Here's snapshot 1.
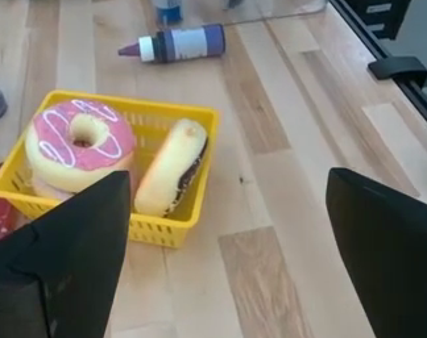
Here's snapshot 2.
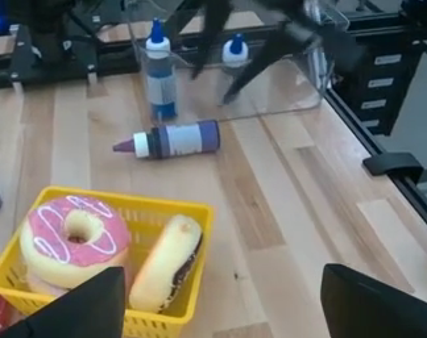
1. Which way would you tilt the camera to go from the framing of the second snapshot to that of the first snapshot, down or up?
down
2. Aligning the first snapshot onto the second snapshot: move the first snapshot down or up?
down
